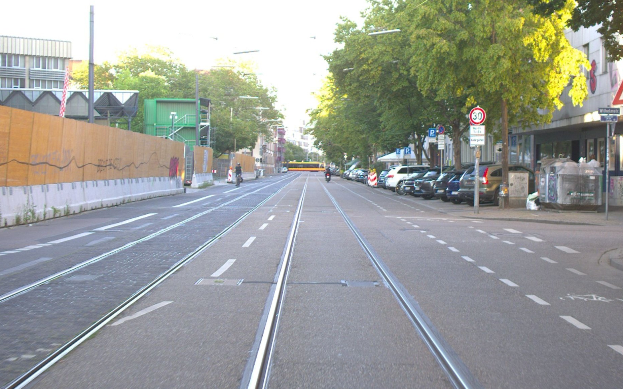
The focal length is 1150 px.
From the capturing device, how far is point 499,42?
3807 cm

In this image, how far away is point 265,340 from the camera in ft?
32.5

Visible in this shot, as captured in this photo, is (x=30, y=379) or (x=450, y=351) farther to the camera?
(x=450, y=351)

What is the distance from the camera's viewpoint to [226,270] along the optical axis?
15.9 metres

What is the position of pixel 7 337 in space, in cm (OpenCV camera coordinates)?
(-255, 119, 966)

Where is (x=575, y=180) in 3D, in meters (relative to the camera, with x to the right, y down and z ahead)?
(8.50, -0.46, 37.20)

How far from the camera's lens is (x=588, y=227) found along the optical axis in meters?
27.7

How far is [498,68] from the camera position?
126 feet

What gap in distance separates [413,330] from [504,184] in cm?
3571

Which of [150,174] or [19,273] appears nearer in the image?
[19,273]

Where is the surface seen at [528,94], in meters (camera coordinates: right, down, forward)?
(7.60, -3.49, 40.43)

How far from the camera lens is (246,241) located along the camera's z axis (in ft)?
71.5

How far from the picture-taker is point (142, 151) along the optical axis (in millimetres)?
49733

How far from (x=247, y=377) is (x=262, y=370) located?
0.33 metres

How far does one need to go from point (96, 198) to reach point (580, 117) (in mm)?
18684

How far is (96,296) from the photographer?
1253 centimetres

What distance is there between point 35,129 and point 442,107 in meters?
31.0

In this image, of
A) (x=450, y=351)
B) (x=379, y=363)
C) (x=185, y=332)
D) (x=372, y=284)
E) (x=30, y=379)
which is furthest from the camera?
(x=372, y=284)

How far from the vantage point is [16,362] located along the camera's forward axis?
855cm

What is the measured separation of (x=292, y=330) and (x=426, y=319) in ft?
5.46

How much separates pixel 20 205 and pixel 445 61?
17.6 m

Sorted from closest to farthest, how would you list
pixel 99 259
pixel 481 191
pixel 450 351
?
pixel 450 351 < pixel 99 259 < pixel 481 191

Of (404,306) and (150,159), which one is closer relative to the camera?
(404,306)
